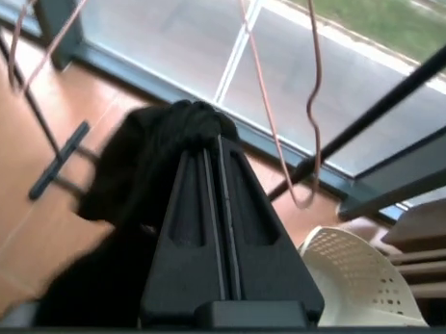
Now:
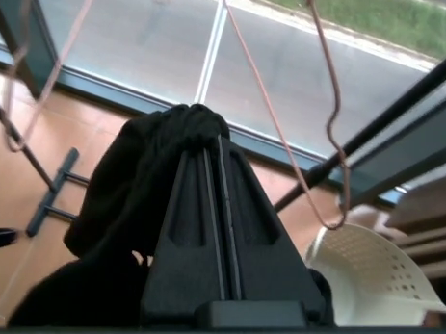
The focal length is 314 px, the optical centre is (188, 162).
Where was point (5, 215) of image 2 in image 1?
[11, 175]
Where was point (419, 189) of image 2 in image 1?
[420, 207]
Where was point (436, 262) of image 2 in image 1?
[430, 283]
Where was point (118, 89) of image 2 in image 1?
[138, 72]
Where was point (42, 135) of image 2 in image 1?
[57, 104]
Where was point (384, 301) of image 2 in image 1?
[368, 313]
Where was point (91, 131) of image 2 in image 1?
[104, 107]
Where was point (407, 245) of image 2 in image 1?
[402, 263]
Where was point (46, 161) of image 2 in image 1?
[58, 129]
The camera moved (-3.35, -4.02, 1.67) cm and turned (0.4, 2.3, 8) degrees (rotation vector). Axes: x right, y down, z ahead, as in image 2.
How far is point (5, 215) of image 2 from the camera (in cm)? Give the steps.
Match in image 1: (11, 175)
Lens distortion: small
With the camera's turn undone = (11, 175) rotated by (-0.4, -2.3, -8) degrees = (-2, 204)
Parallax in y = 204 - 215 = -11 px
Pixels from centre = 204 - 162 = 42 px
Depth = (focal length * move down - pixels from centre * move ahead) / parallax = (314 * (-4.02) - 42 * 1.67) / (-11) = (-1262.28 - 70.14) / (-11) = -1332.42 / (-11) = 121.1 cm
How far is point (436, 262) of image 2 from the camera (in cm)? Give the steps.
Match in image 1: (430, 283)
Lens distortion: too large to triangulate
Estimated depth: about 108.7 cm
